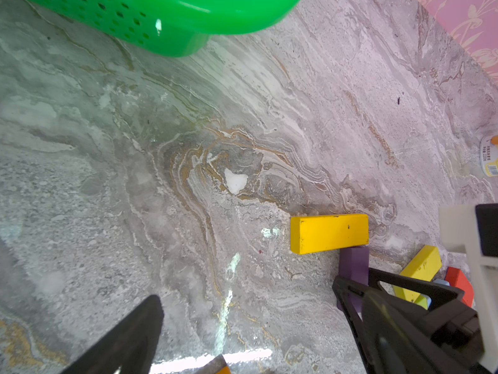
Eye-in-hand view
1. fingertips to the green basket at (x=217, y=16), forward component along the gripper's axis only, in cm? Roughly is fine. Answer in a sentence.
To be level with the green basket at (x=217, y=16), the gripper must still advance 3 cm.
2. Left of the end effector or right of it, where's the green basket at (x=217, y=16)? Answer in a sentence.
With the gripper as reference, the green basket at (x=217, y=16) sits to the left.
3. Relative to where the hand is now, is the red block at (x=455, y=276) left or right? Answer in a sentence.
To reach the red block at (x=455, y=276), the hand has to go right.
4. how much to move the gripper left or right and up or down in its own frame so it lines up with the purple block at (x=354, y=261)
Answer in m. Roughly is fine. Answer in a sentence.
To center the purple block at (x=354, y=261) on the tool axis, the gripper moves 0.09 m to the right and 0.07 m down.
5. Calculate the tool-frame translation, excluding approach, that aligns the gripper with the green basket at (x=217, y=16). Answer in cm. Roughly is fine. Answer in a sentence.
The alignment correction needed for the green basket at (x=217, y=16) in the end effector's frame is 2 cm to the left and 10 cm up.
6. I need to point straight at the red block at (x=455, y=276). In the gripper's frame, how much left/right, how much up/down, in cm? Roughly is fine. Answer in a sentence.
To line the gripper up with the red block at (x=455, y=276) in its own frame, it should move 28 cm to the right and 17 cm down.
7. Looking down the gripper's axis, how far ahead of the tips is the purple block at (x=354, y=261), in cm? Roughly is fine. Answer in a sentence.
Measured along the approach axis, the fingertips are short of the purple block at (x=354, y=261) by 9 cm.
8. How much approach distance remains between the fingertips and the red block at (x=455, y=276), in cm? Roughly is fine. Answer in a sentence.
For the fingertips to be even with the red block at (x=455, y=276), the arm must advance 16 cm.
